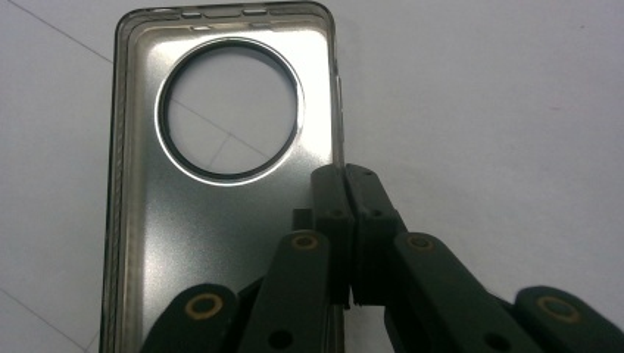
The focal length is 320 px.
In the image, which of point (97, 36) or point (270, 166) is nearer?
point (270, 166)

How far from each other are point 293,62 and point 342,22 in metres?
0.03

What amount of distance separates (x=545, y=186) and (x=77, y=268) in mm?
175

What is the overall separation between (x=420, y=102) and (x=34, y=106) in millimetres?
152

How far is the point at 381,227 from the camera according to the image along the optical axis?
74mm

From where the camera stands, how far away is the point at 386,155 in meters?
0.12

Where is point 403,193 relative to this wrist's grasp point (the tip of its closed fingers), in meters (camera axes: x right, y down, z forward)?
(0.025, 0.000, 0.005)

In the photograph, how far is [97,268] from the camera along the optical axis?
11.7 cm

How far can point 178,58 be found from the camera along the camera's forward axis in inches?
4.94

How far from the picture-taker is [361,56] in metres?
0.12

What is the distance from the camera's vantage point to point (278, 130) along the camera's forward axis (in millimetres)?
122

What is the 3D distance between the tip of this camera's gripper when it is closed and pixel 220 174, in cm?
4.2

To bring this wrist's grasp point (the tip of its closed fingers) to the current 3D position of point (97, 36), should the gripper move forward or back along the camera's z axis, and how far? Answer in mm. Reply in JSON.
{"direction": "forward", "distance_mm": 18}

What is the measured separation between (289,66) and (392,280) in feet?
0.28

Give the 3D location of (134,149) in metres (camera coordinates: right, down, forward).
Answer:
(-0.062, -0.009, 0.111)

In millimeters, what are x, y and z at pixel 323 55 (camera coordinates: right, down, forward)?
(4, -46, 120)

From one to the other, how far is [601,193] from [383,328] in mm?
93

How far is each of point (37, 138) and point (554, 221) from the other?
198 millimetres

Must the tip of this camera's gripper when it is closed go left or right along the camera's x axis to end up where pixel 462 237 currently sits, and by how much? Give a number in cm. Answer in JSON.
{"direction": "right", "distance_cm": 4.5}

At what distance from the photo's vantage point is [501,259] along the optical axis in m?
0.11

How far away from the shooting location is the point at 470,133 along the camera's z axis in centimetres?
12.0

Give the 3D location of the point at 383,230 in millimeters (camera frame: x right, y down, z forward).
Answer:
(17, 12, 74)

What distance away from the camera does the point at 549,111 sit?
0.394 feet

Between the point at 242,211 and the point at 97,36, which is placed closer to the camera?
the point at 242,211

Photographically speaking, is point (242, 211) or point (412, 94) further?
point (412, 94)
